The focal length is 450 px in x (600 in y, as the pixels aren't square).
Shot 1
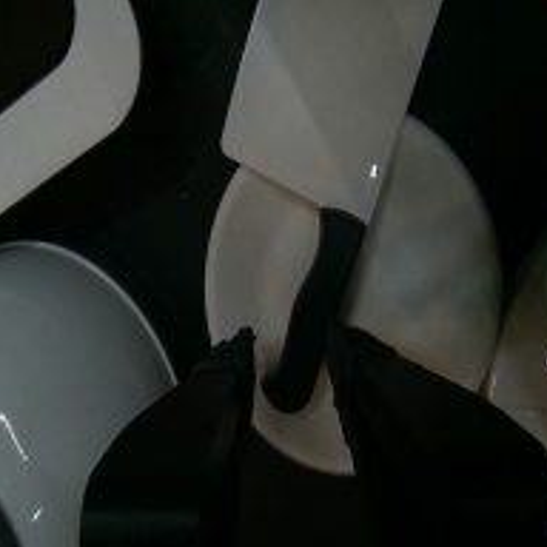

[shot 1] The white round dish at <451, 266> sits 156 mm from the camera.
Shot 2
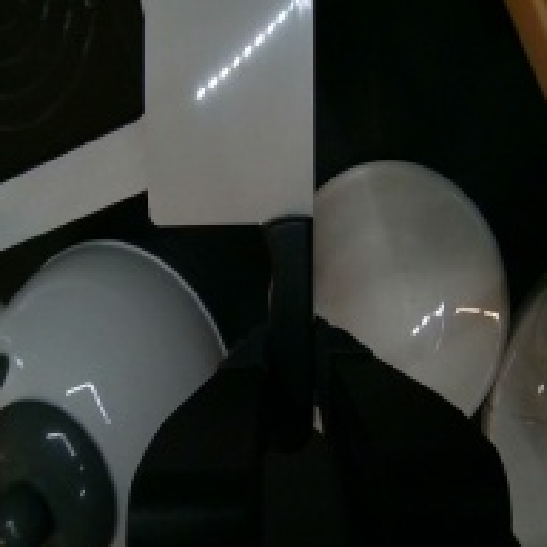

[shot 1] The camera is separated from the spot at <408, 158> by 153 mm.
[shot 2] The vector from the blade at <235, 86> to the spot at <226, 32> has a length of 10 mm.
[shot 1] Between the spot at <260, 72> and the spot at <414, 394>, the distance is 102 mm.
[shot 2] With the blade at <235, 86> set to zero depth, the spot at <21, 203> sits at 77 mm.
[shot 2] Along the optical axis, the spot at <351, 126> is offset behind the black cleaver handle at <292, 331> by 74 mm.
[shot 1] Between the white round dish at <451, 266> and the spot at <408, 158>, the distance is 32 mm.
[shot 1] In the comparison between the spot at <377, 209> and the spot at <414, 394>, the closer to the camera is the spot at <414, 394>.
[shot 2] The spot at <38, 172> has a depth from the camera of 190 mm.
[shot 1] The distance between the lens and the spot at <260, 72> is 158 mm.
